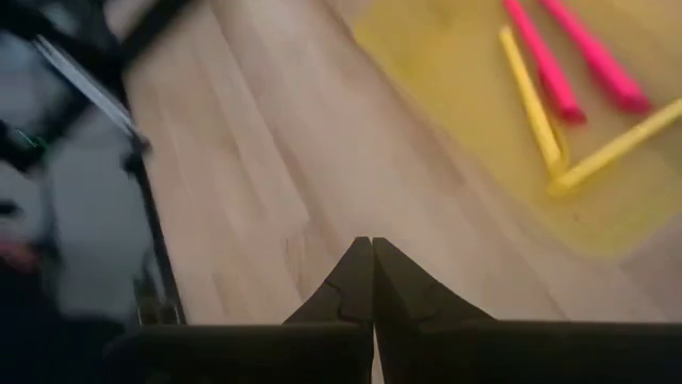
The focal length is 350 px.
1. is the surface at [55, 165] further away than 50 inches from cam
No.
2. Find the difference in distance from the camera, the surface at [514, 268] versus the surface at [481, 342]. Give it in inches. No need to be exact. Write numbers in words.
Nine inches.
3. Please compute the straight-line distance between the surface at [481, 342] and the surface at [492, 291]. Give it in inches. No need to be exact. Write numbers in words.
Ten inches.
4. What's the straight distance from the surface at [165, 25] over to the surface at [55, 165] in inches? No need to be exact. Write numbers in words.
Thirteen inches.
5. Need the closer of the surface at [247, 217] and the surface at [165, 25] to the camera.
The surface at [247, 217].
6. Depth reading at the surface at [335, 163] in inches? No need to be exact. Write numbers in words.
Fourteen inches.
